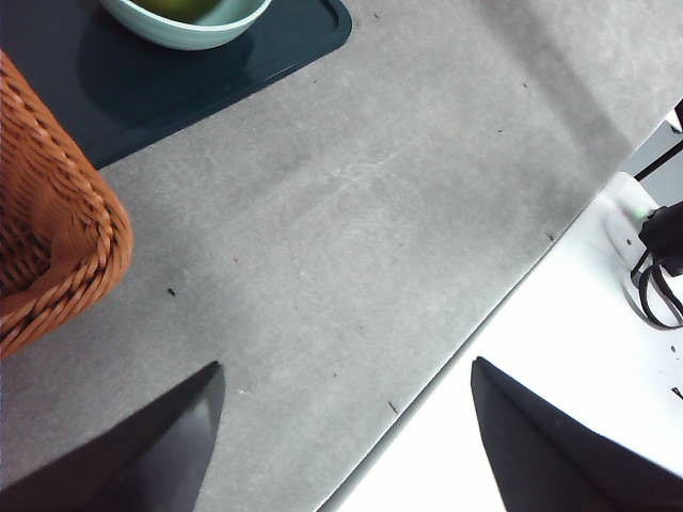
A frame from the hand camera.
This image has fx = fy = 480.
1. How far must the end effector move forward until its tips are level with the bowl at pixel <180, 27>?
About 0.197 m
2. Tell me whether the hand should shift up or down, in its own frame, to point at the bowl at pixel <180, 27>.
Up
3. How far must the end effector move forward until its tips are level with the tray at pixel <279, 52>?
About 0.290 m
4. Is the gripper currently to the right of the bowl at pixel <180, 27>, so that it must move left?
Yes
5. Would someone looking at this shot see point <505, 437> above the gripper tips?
No
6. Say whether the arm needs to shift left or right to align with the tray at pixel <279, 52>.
Left
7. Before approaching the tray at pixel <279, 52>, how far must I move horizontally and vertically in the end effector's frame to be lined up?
0.054 m to the left; 0.087 m up
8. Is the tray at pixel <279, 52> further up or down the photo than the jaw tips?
Up
